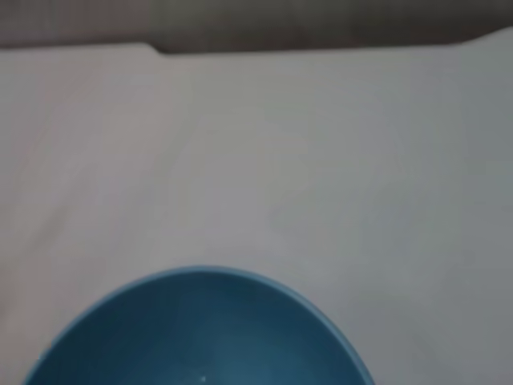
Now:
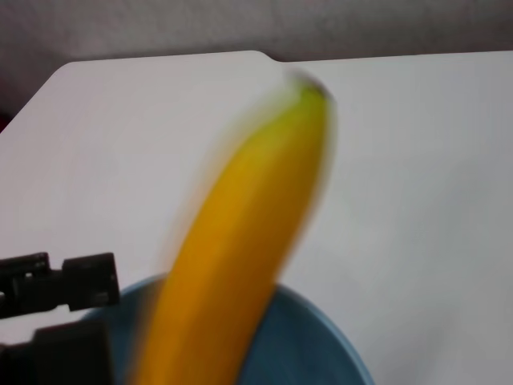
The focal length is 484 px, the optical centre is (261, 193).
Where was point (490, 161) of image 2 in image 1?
[326, 139]
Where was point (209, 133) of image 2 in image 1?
[86, 114]
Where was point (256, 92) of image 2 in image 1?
[136, 78]
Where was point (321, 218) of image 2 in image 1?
[179, 188]
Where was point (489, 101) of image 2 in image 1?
[333, 90]
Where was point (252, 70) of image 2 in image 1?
[136, 59]
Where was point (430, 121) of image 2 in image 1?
[284, 106]
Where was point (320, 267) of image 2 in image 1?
[170, 230]
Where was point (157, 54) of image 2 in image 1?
[48, 43]
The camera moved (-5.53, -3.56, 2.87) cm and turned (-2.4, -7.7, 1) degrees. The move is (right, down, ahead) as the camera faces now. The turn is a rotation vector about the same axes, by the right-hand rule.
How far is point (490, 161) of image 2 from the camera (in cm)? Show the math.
Same point in image 1: (326, 139)
Lens distortion: small
With the camera's turn undone = (326, 139) rotated by (2.4, 7.7, -1) degrees = (393, 115)
Parallax in x = 393 - 490 = -97 px
Pixels from centre = 393 - 261 = 132 px
Depth = (focal length * move right - pixels from centre * move ahead) / parallax = (484 * (-5.53) - 132 * 2.87) / (-97) = (-2676.52 - 378.84) / (-97) = -3055.36 / (-97) = 31.5 cm
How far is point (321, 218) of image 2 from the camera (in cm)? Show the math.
Same point in image 1: (179, 188)
Lens distortion: small
With the camera's turn undone = (179, 188) rotated by (2.4, 7.7, -1) degrees = (245, 169)
Parallax in x = 245 - 321 = -76 px
Pixels from centre = 245 - 261 = -16 px
Depth = (focal length * move right - pixels from centre * move ahead) / parallax = (484 * (-5.53) - (-16) * 2.87) / (-76) = (-2676.52 - (-45.92)) / (-76) = -2630.6 / (-76) = 34.6 cm
